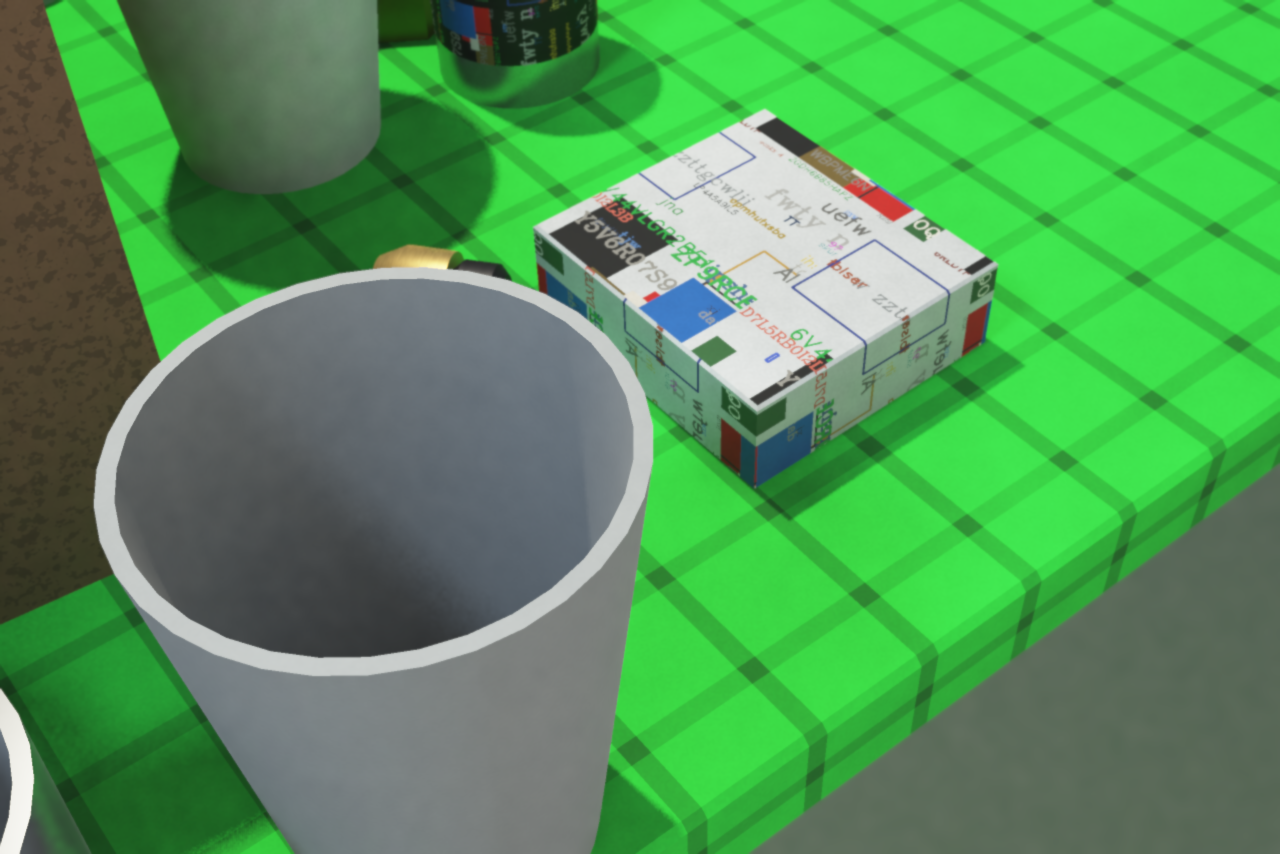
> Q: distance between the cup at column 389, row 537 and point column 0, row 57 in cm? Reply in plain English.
About 11.0 cm apart.
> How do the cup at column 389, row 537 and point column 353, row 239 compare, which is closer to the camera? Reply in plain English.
Closer: the cup at column 389, row 537
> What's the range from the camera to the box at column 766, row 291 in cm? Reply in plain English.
39.0 cm from the camera.
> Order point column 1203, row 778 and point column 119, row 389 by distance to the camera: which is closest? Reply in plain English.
It looks like point column 119, row 389 is nearer.
